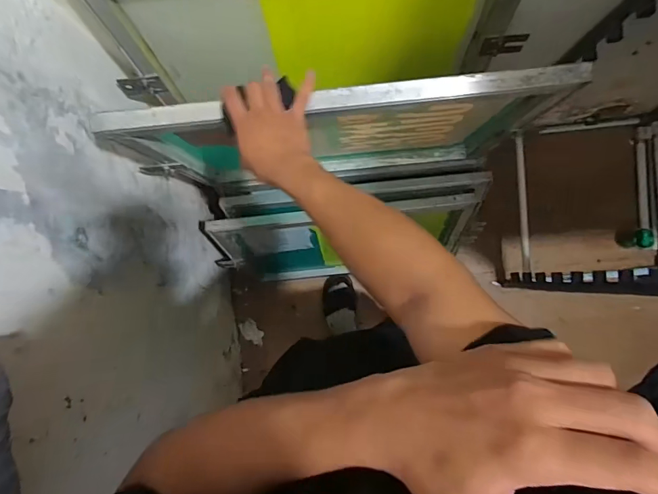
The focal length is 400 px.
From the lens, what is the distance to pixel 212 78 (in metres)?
0.862

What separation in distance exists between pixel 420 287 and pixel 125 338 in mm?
612

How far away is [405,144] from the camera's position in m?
0.902

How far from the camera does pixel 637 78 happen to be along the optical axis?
1.203m

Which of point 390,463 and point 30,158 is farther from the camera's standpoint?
point 30,158

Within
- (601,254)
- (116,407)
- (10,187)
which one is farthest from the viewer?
(601,254)

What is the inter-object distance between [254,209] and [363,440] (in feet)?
2.826

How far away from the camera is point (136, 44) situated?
69.0 centimetres

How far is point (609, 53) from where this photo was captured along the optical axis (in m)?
1.192

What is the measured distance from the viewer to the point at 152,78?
75.7 centimetres

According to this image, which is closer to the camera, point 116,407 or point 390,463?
point 390,463

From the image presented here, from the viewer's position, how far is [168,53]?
753mm

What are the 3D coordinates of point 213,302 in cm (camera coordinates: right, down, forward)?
(-34.8, 16.6, 121.6)

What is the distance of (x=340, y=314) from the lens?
1.372 m

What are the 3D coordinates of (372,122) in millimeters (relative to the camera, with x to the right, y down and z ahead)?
(75, -216, 691)

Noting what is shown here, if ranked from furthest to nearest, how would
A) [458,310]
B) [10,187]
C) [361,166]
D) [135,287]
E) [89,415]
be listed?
[361,166] > [135,287] > [89,415] > [10,187] > [458,310]

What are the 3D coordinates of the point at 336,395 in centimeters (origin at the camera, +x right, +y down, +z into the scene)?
(0.5, 9.7, 26.4)

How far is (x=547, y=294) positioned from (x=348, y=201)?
3.839ft

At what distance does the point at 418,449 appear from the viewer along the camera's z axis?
0.216 m

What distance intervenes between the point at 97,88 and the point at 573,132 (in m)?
1.451

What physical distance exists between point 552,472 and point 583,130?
1.539 metres

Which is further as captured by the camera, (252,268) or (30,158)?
(252,268)

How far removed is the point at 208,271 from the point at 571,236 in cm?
123.9
